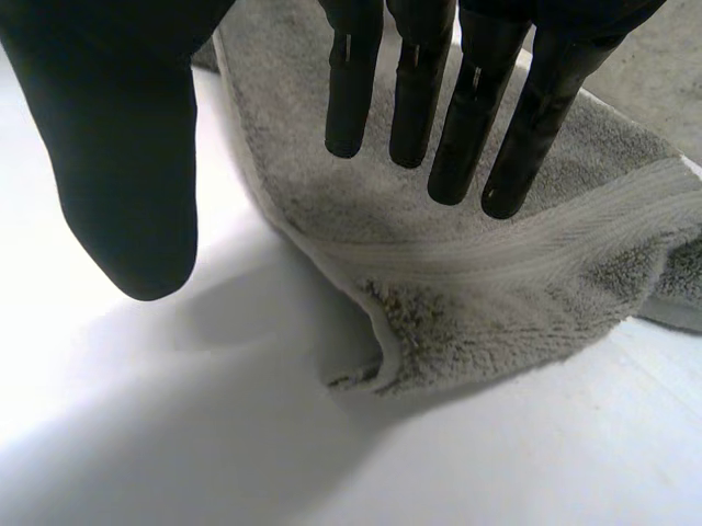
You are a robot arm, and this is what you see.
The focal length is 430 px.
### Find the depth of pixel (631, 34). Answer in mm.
603 mm

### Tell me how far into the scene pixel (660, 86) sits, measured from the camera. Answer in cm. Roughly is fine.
60 cm

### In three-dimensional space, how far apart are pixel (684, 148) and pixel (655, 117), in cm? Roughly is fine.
6 cm

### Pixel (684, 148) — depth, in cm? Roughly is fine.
60 cm

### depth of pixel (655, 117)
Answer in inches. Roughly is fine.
24 in

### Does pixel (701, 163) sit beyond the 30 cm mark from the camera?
yes

